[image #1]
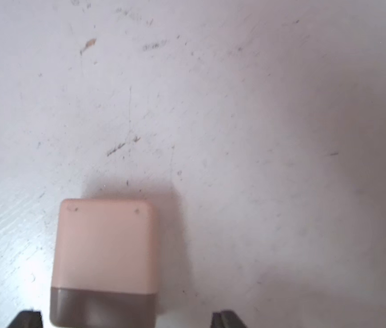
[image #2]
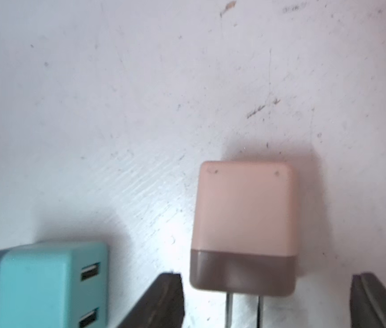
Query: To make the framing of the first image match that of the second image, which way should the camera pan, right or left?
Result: left
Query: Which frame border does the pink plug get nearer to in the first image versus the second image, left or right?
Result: left
